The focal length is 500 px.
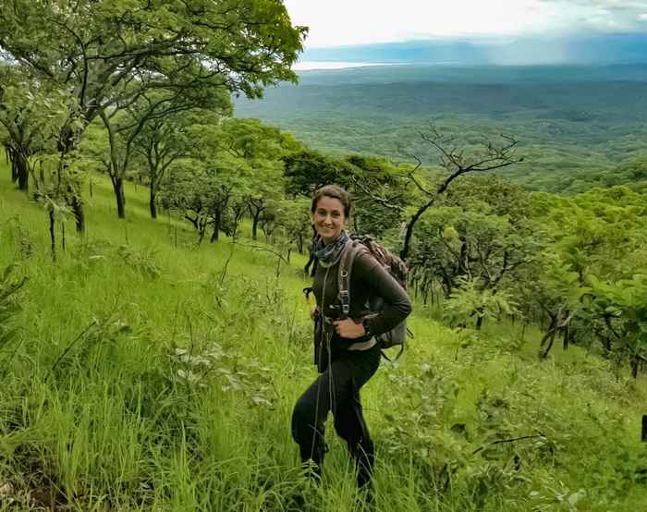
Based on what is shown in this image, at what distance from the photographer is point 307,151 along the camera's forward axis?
34156 mm

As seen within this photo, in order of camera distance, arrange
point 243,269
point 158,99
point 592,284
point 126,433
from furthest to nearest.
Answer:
point 158,99
point 243,269
point 592,284
point 126,433

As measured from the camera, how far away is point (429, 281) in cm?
4425

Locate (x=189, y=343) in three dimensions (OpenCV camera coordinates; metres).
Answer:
(-0.94, 0.61, 3.53)

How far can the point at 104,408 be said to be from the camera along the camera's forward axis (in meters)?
2.68

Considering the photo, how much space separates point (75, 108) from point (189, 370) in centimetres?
358

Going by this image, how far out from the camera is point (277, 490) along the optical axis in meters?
2.62

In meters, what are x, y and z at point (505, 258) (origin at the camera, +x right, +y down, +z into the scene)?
(9.29, 0.12, 25.77)

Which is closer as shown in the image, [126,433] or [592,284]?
[126,433]

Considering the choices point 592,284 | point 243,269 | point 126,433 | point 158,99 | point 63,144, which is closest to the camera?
point 126,433

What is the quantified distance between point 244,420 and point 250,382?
0.23 metres

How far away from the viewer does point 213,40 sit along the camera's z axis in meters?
11.3

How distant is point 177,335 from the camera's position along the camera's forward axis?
12.1ft

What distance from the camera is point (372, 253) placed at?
2.78 meters

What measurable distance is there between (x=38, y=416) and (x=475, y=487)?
2.33 metres

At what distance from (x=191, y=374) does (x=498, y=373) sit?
4554 mm

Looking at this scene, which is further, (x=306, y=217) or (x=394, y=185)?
(x=306, y=217)

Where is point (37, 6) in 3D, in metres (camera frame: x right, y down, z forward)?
(-5.68, -4.97, 10.01)

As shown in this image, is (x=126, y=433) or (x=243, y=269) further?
(x=243, y=269)

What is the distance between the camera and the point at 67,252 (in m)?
5.63

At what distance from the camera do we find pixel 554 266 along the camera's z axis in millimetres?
4793

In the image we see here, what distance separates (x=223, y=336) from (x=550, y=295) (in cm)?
2892

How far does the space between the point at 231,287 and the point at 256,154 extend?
2312 cm
